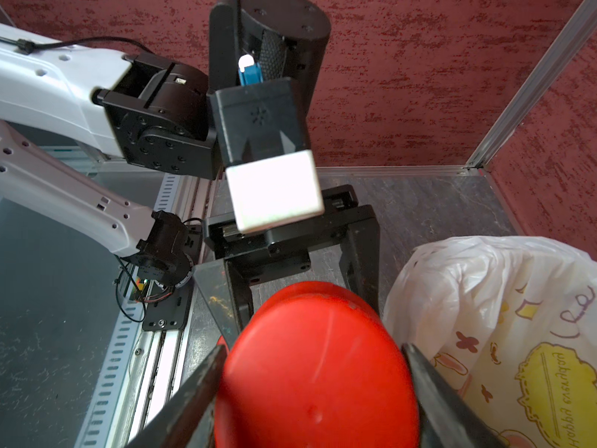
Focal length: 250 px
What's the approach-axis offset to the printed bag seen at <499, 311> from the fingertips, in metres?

Close to 0.098 metres.

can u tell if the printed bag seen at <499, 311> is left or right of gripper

Going by the photo, right.

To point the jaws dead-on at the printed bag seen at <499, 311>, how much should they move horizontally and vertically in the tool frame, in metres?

It's 0.161 metres right and 0.074 metres down.

